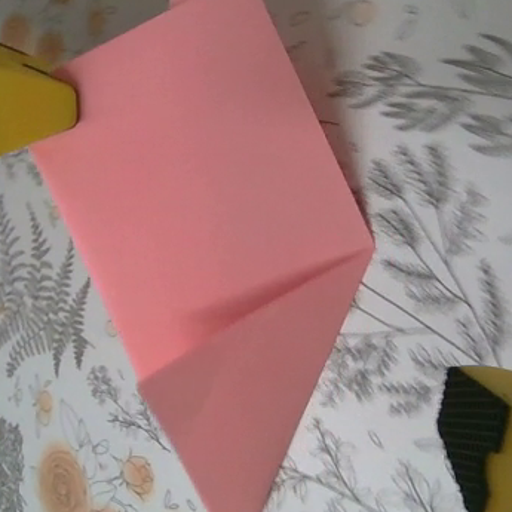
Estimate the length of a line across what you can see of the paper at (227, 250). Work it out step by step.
Actual span ≈ 14.5 cm
Endpoints: (129, 33), (301, 414)
Span in the image = sqrt((301 - 129)^2 + (414 - 33)^2) = 418 px
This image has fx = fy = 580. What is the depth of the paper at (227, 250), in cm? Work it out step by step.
Distance from the camera = focal length * actual span / span in the image = 580 * 14.5 / 418 = 20.1 cm
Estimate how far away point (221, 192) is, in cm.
20.1
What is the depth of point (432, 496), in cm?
17.8
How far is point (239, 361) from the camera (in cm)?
19.4
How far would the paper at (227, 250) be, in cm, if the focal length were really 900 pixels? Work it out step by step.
Distance from the camera = focal length * actual span / span in the image = 900 * 14.5 / 418 = 31.2 cm
